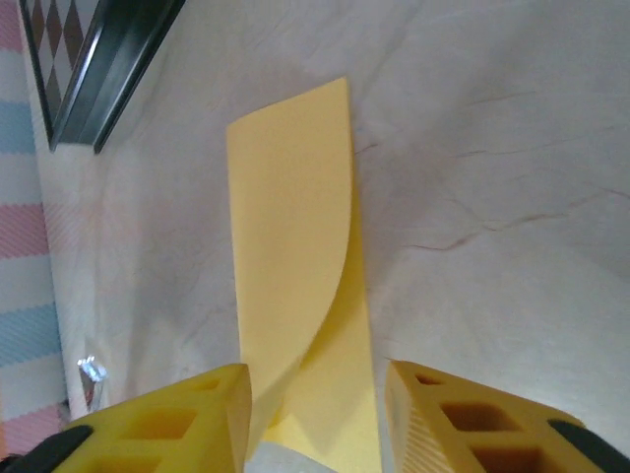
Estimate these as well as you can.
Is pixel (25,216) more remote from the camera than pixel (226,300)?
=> yes
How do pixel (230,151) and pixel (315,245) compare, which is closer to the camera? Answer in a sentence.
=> Of the two, pixel (230,151) and pixel (315,245), the one nearest the camera is pixel (315,245).
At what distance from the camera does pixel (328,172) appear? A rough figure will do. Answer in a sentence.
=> Pixel (328,172) appears at a camera distance of 182 millimeters.
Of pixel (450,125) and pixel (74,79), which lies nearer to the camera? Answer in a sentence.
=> In this photo, of pixel (450,125) and pixel (74,79), the one closer to the camera is pixel (450,125).
